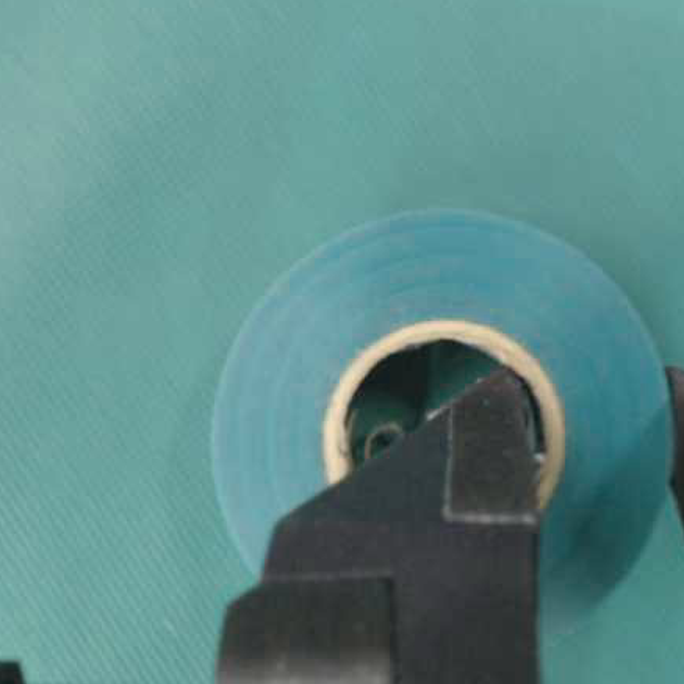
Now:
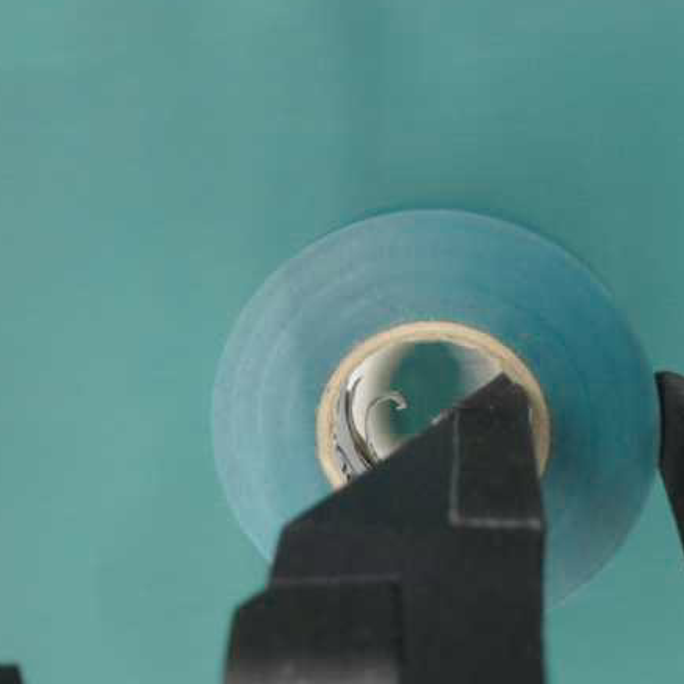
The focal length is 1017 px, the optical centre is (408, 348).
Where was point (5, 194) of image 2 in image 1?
[655, 173]
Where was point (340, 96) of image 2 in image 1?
out of view
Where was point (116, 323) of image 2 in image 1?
out of view
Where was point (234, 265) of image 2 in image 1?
out of view
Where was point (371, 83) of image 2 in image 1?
out of view
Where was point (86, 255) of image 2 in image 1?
out of view
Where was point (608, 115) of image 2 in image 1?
out of view
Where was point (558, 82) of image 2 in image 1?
out of view
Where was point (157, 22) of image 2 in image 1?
out of view
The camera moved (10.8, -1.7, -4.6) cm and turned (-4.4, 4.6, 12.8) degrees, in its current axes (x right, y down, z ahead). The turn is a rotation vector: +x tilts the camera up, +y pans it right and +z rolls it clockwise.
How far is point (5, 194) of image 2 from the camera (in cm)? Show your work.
Match in image 1: (655, 173)
Lens distortion: small
Corrected for the turn = (655, 173) rotated by (4.4, -4.6, -12.8) degrees = (521, 53)
Parallax in x = 521 - 5 = 516 px
Pixels from centre = 521 - 408 = 113 px
Depth = (focal length × move right - pixels from centre × move ahead) / parallax = (1017 × 10.8 - 113 × (-4.6)) / 516 = (10983.6 - (-519.8)) / 516 = 11503.4 / 516 = 22.3 cm
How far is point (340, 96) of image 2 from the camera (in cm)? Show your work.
Match in image 1: out of view, so can't triangulate
Depth by eye ≈ 23.8 cm
